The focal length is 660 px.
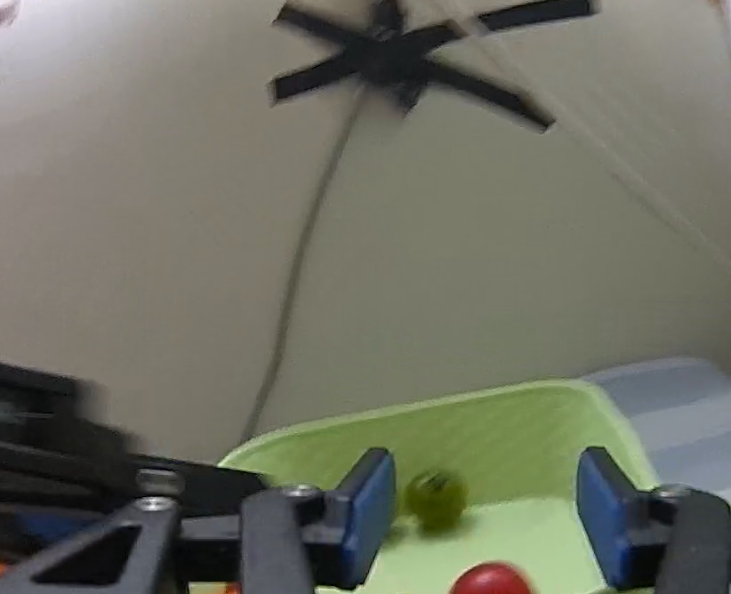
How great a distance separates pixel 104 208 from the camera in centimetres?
47.5

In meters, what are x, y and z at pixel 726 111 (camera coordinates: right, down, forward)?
(0.255, -0.137, 0.412)

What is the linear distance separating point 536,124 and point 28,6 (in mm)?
416

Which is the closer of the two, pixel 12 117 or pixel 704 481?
pixel 704 481

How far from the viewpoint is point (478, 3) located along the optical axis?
1.377ft

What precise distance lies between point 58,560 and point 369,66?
40.3cm

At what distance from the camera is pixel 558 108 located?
42.7 centimetres

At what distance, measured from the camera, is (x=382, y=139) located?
0.44m

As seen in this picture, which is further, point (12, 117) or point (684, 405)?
point (12, 117)

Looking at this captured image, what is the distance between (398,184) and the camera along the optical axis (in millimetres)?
448

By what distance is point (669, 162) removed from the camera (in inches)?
16.71

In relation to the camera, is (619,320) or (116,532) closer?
(116,532)

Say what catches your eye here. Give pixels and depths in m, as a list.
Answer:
- basket [498,429]: 0.293 m
- red tomato [489,588]: 0.184 m

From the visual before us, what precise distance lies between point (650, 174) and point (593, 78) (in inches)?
3.11

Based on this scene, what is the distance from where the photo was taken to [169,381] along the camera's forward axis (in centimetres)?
49.3

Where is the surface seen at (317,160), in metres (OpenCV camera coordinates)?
(-0.035, -0.094, 0.451)

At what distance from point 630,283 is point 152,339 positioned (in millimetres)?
357

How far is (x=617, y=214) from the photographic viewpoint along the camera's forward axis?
0.43 metres
